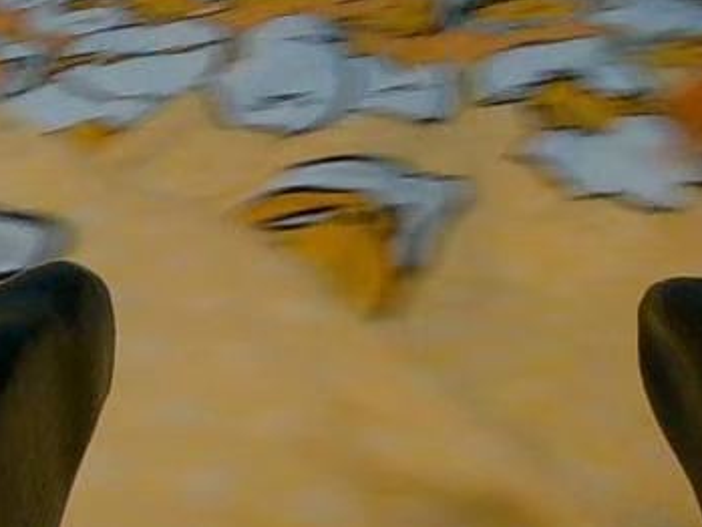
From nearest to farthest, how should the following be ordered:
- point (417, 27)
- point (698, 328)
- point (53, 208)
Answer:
point (698, 328)
point (53, 208)
point (417, 27)

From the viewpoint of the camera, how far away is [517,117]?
505 millimetres

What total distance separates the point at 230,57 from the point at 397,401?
0.441m

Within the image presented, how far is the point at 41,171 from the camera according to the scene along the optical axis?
0.346 metres

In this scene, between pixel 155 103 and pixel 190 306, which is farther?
pixel 155 103

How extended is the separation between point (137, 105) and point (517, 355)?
339 mm

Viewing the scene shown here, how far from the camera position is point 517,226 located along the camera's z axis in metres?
0.397

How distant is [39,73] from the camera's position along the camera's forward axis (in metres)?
0.616

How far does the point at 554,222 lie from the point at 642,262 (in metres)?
0.048

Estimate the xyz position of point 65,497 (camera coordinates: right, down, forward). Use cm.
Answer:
(-3.2, 2.6, 9.0)

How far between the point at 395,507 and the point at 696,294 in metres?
0.145

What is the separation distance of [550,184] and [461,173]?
0.046m

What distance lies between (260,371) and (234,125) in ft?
0.906

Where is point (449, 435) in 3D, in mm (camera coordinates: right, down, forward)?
(29, 50, 243)

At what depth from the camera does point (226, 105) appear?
53.0cm

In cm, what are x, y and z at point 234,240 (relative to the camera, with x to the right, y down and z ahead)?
(-4.4, -0.9, 30.9)

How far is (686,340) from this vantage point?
0.096 m

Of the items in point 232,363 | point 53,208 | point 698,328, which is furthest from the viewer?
point 53,208

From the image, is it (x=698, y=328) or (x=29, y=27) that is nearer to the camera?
(x=698, y=328)

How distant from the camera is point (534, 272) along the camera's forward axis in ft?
1.199

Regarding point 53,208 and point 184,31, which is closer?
point 53,208

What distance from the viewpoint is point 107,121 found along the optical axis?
522mm

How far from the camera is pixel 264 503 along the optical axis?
22.5cm
